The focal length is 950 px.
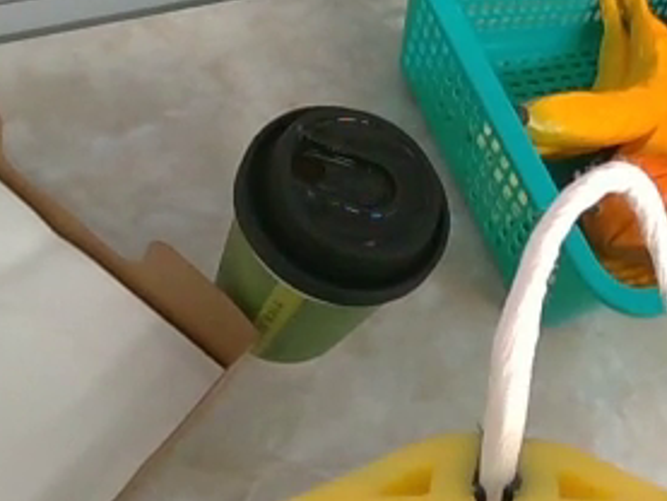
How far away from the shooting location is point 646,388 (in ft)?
1.728

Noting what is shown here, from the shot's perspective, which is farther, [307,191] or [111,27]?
[111,27]

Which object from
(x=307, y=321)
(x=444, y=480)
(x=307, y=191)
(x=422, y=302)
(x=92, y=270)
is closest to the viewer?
(x=444, y=480)

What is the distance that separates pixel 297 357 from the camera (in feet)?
1.466

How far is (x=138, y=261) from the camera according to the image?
0.470 m

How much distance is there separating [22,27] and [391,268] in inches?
10.66

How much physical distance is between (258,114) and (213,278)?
0.346 feet

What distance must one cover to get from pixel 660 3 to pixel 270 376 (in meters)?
0.406

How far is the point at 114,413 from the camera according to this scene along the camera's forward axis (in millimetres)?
417

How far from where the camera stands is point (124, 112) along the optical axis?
0.507 metres

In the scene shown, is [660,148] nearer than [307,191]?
No

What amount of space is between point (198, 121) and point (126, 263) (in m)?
0.108

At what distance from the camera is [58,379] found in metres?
0.416

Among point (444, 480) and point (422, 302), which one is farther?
point (422, 302)

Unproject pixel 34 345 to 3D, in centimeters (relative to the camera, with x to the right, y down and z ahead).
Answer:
(-12.0, 3.8, 41.9)

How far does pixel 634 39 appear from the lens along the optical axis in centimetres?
59.2

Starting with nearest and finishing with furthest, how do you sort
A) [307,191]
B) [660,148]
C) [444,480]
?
[444,480], [307,191], [660,148]

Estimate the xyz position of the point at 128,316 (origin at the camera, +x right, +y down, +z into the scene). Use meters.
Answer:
(-0.087, 0.027, 0.437)

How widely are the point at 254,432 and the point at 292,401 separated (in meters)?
0.024

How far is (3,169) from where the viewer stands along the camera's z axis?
44.5 centimetres

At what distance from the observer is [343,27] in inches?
23.10

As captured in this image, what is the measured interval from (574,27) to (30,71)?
0.351m

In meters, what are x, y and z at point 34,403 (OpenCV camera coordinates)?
(-0.117, 0.059, 0.409)
